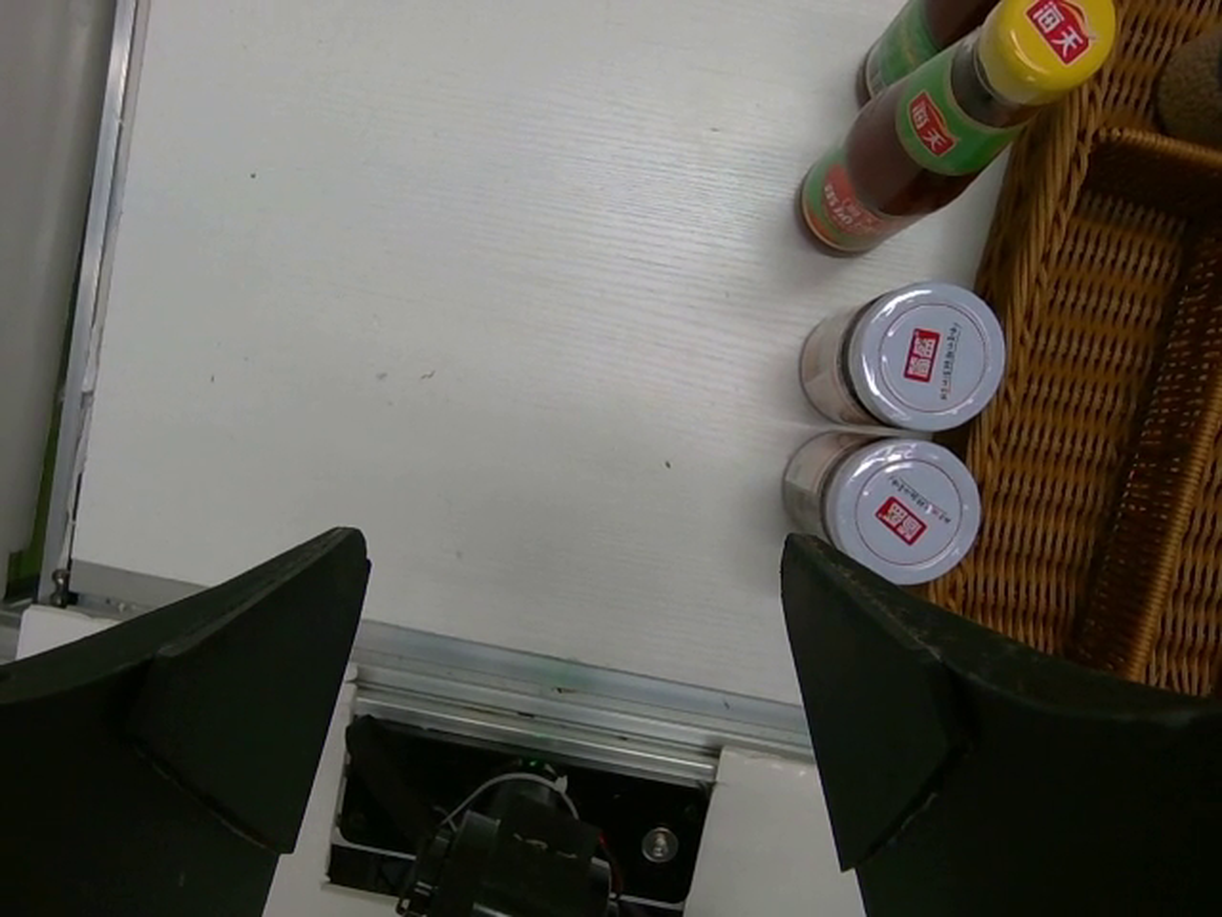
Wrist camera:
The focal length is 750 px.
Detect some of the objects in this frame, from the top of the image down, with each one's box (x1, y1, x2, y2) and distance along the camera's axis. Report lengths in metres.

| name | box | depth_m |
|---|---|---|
| brown wicker basket | [930, 0, 1222, 693] | 0.394 |
| brown sauce bottle | [800, 0, 1115, 254] | 0.258 |
| glass jar with lid | [800, 283, 1006, 432] | 0.303 |
| glass jar with lid | [783, 432, 981, 585] | 0.308 |

